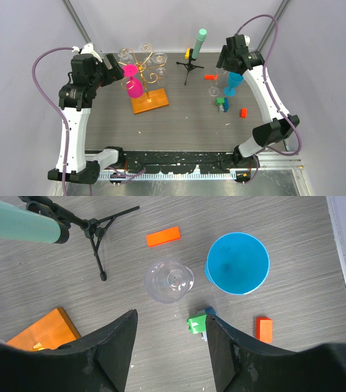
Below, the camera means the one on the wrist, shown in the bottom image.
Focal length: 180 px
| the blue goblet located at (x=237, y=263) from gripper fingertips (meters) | 0.221 |
